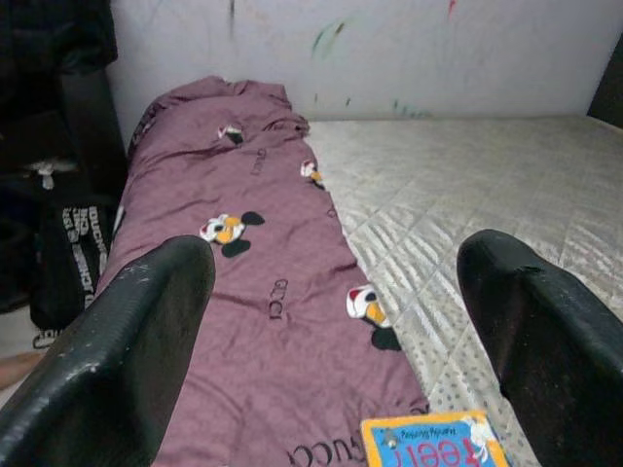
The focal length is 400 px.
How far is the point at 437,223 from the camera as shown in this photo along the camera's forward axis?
875mm

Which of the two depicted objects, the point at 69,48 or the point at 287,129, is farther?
the point at 287,129

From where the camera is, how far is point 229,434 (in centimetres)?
44.7

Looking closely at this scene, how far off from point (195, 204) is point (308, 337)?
431 millimetres

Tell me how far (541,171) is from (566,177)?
6.3 centimetres

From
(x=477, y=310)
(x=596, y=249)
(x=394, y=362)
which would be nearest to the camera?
(x=477, y=310)

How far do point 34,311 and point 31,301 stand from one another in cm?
3.2

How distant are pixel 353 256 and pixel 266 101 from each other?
719 millimetres

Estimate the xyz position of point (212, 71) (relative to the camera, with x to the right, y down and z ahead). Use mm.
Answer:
(-326, -516, 1264)

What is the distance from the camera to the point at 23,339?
102.9 centimetres

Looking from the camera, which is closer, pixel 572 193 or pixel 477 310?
pixel 477 310

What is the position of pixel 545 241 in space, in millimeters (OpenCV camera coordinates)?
(486, 19, 831)

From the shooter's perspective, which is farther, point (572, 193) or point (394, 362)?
point (572, 193)

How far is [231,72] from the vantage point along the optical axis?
4.192 ft

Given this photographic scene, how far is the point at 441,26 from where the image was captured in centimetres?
134.2

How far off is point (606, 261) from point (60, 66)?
120.5 cm

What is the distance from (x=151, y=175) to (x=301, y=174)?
35.8cm

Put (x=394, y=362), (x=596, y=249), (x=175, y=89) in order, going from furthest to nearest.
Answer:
(x=175, y=89) > (x=596, y=249) > (x=394, y=362)

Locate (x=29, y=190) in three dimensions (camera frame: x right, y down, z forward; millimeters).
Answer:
(-718, -107, 995)

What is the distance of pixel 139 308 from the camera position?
65mm

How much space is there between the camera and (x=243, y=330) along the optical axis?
1.909ft

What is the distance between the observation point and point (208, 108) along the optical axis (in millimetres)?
1164

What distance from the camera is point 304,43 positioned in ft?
4.20
